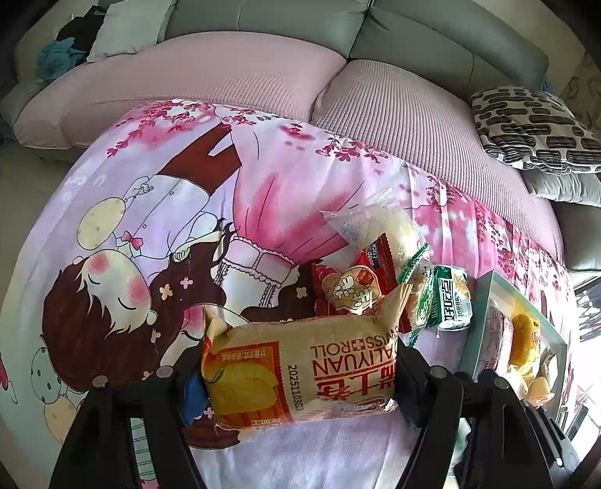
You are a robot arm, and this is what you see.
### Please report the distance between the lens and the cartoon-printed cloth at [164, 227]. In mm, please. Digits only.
199

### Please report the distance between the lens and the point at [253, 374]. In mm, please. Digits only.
74

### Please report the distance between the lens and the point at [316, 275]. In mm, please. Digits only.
203

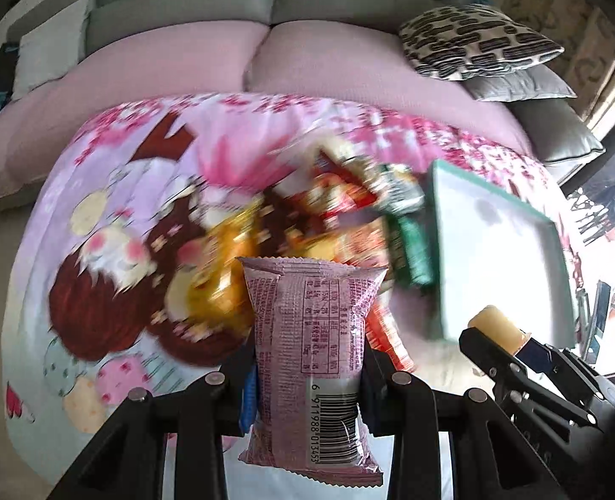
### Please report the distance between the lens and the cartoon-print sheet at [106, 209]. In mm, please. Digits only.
234

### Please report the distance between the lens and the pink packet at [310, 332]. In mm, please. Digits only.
88

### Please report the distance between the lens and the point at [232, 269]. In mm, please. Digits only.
194

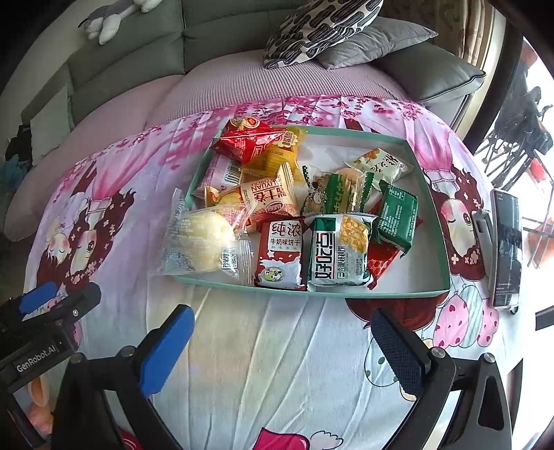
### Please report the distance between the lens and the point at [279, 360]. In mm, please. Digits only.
175

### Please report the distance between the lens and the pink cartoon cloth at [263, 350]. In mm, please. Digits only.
180

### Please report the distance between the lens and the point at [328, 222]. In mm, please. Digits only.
185

